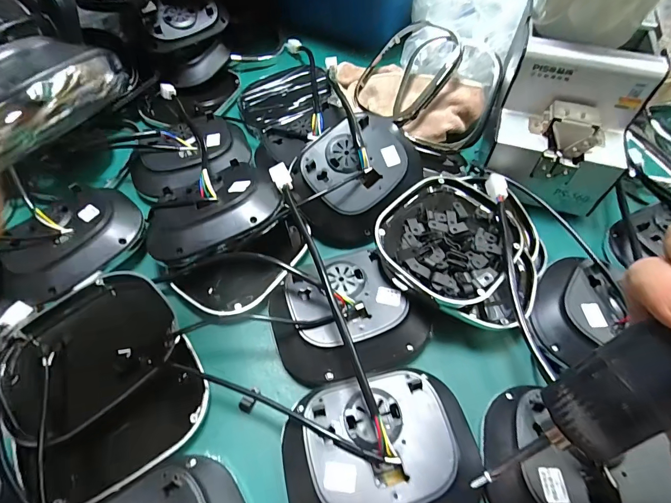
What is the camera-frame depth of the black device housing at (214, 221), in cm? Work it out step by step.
Opposite edges: (146, 249), (273, 184)
Physical size across the view: about 14.2 cm
Size in pixels = sqrt((273 - 146)^2 + (249 - 184)^2) = 143 px
Focal length: about 380 px
Distance from the camera = focal length * physical size / size in pixels = 380 * 14.2 / 143 = 37.7 cm
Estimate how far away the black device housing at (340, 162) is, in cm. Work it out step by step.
Opposite edges: (399, 130), (312, 233)
Physical size across the view: about 14.2 cm
Size in pixels = sqrt((399 - 312)^2 + (233 - 130)^2) = 135 px
Distance from the camera = focal length * physical size / size in pixels = 380 * 14.2 / 135 = 40.0 cm
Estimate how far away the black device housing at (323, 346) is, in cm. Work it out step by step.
Opposite edges: (279, 356), (430, 315)
Physical size across the view: about 14.1 cm
Size in pixels = sqrt((430 - 279)^2 + (356 - 315)^2) = 156 px
Distance from the camera = focal length * physical size / size in pixels = 380 * 14.1 / 156 = 34.3 cm
